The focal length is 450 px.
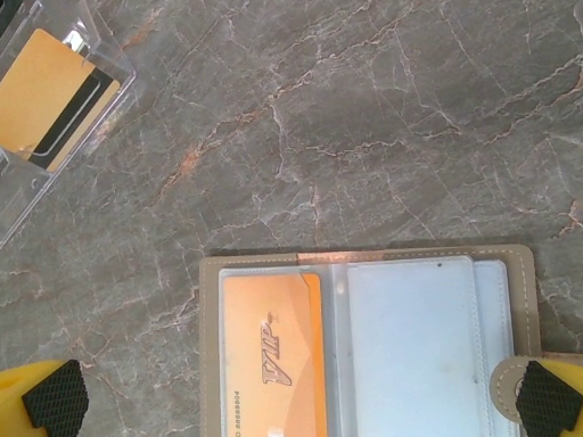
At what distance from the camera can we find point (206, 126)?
0.835 ft

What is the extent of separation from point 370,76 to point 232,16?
9.6cm

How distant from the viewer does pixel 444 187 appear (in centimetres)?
18.8

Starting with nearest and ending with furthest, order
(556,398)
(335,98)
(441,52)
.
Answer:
1. (556,398)
2. (441,52)
3. (335,98)

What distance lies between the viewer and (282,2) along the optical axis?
236 millimetres

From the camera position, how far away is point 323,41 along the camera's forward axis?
0.222 meters

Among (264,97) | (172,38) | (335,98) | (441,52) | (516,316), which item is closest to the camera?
(516,316)

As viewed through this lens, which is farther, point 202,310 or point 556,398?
point 202,310

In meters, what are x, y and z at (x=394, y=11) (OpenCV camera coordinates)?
(0.048, -0.097, 0.205)

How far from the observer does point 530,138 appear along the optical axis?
6.83 inches

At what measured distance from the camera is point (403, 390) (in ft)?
0.598

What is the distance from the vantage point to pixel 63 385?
0.087m

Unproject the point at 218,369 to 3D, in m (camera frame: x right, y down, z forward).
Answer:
(-0.037, 0.077, 0.228)

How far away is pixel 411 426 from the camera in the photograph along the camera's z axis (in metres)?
0.180

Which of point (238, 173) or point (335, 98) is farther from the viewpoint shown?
point (238, 173)

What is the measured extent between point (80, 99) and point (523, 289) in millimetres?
278

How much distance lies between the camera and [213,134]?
9.90 inches

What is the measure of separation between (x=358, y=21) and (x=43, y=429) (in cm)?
20.4

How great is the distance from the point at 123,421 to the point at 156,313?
7.0cm

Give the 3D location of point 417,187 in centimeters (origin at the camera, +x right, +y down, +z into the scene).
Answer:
(5.5, -1.4, 19.4)

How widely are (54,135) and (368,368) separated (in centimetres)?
25.4

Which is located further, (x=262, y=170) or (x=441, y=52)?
(x=262, y=170)

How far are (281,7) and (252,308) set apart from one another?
0.520 feet
